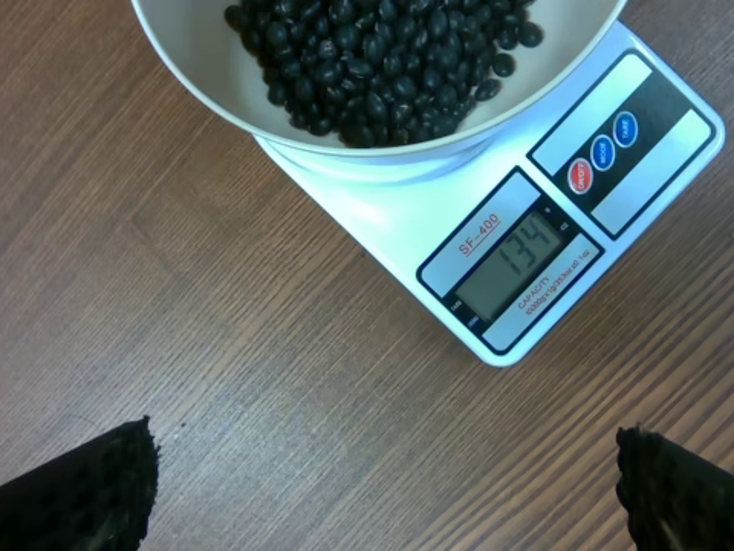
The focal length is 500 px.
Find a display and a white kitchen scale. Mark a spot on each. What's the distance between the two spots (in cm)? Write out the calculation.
Display: at (528, 247), depth: about 22.3 cm
White kitchen scale: at (500, 234), depth: about 22.3 cm
Offset in the image plane: about 1.4 cm
Depth offset = 22.3 - 22.3 = 0.0 cm
Straight-line distance = sqrt(offset in the image plane^2 + depth offset^2) = sqrt(1.4^2 + 0.0^2) = 1.4 cm
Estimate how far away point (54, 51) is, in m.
0.273
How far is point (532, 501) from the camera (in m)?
0.236
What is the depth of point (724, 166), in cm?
23.5
